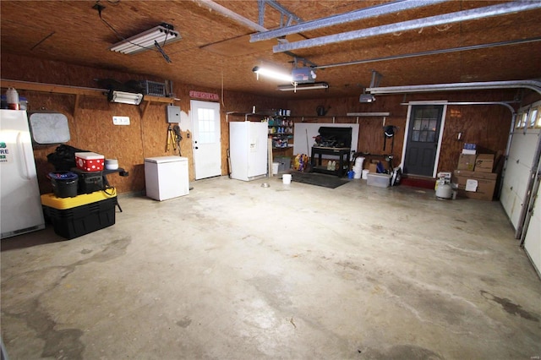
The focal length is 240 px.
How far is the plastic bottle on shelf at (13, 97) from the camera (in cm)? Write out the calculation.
Edges: (11, 87), (13, 109)
Real size ≈ 29.1 cm
Size in pixels = √((13 - 11)² + (109 - 87)²) = 22 px
Depth = focal length · real size / size in pixels = 240 · 29.1 / 22 = 317.5 cm
